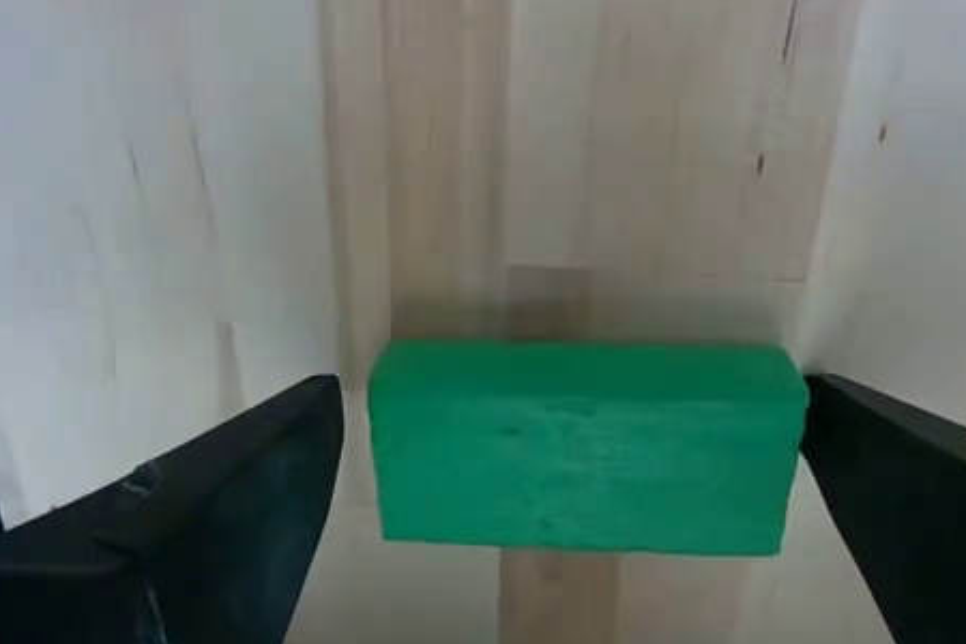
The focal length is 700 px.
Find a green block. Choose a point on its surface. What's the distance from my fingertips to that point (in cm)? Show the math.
Where the fingertips would meet: at (592, 410), depth ≈ 10.9 cm
Green block: at (580, 445), depth ≈ 9.3 cm
Forward = object depth − fingertip depth = 9.3 − 10.9 = -1.6 cm
Right of the fingertips ≈ -0.3 cm
Down from the fingertips ≈ 0.2 cm
Straight-line distance = √(forward² + right² + down²) = √((-1.6)² + (-0.3)² + 0.2²) = 1.6 cm
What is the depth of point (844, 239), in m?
0.094
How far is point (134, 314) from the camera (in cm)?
10.8
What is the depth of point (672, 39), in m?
0.086
